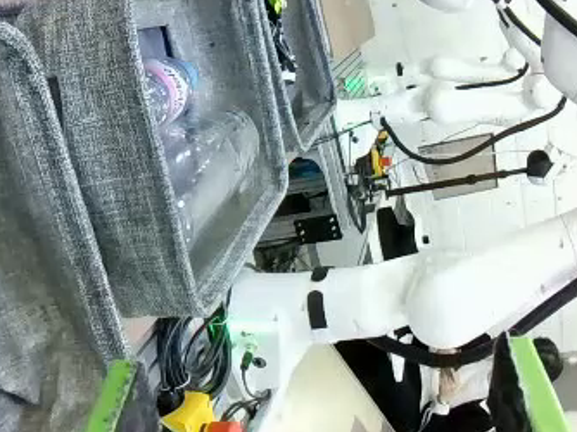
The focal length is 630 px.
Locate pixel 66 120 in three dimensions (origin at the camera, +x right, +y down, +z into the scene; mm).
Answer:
(-128, -55, 343)

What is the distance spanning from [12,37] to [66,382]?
0.198m

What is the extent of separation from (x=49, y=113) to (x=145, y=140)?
0.068 metres

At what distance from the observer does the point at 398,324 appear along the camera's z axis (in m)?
0.888

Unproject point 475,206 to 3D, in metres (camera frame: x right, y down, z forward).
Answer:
(1.078, -0.049, 3.492)

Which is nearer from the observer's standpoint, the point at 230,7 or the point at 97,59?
the point at 97,59

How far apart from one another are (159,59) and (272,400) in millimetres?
599

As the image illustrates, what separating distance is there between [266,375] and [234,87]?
0.515m

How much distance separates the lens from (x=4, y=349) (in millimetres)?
324

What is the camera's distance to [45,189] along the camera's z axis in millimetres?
303

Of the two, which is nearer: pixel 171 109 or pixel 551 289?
pixel 171 109

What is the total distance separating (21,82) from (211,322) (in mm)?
649

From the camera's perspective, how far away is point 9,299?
1.086 feet

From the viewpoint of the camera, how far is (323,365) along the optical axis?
3.929ft

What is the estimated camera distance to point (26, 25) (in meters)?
0.340

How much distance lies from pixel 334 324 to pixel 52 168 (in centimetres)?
65.7

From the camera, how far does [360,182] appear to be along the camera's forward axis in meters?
2.254

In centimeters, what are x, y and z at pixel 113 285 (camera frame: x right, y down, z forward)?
(-11.2, 4.5, 38.9)

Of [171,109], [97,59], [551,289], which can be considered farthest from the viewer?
[551,289]

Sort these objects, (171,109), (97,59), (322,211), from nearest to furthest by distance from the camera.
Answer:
(97,59)
(171,109)
(322,211)

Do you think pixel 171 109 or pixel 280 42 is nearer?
pixel 171 109

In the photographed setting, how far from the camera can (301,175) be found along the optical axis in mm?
2142

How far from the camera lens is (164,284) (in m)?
0.388
